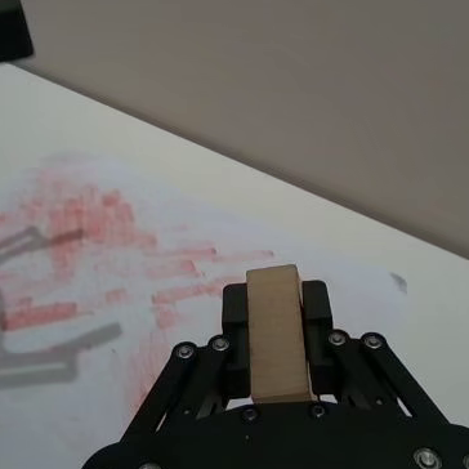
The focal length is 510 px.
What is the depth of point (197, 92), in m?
0.417
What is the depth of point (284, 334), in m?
0.154
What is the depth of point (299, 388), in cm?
14.3
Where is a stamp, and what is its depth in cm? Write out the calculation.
Pixel: (276, 362)
Opposite edges: (248, 335), (301, 332)
Apparent size = √((301 − 248)² + (335 − 332)²) = 53 px
Real size ≈ 1.6 cm
Distance = focal length × real size / apparent size = 510 × 1.6 / 53 = 15.4 cm
